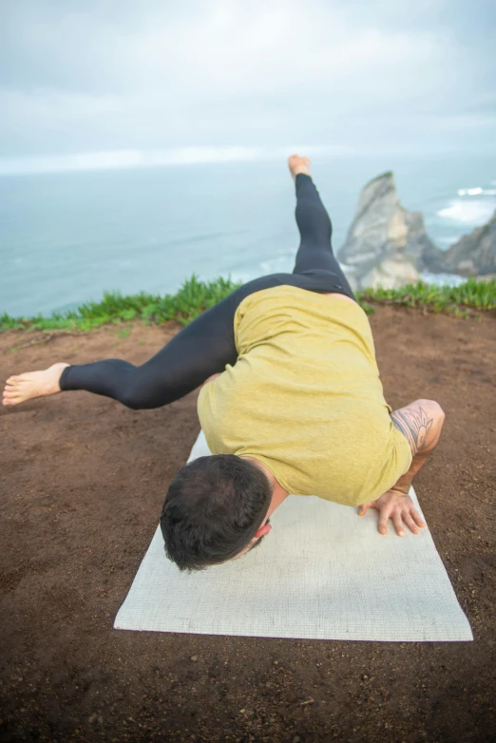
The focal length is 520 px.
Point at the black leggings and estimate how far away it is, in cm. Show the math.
Pixel: (217, 324)
Edge pixels: (114, 398), (331, 233)
Span in the image = √((331 - 114)² + (398 - 233)²) = 273 px
Physical span ≈ 67.1 cm
Depth = focal length × physical span / span in the image = 520 × 67.1 / 273 = 127.8 cm
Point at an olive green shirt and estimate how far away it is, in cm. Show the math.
Pixel: (306, 397)
Edge pixels: (247, 296), (367, 500)
Span in the image = √((367 - 247)² + (500 - 296)²) = 237 px
Physical span ≈ 42.9 cm
Depth = focal length × physical span / span in the image = 520 × 42.9 / 237 = 94.1 cm
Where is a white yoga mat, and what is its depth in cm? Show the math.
Pixel: (305, 582)
Edge pixels: (131, 588), (448, 580)
Span in the image = √((448 - 131)² + (588 - 580)²) = 317 px
Physical span ≈ 63.0 cm
Depth = focal length × physical span / span in the image = 520 × 63.0 / 317 = 103.3 cm
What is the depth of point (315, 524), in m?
1.165
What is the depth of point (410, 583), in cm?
102.5
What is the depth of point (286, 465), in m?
0.893
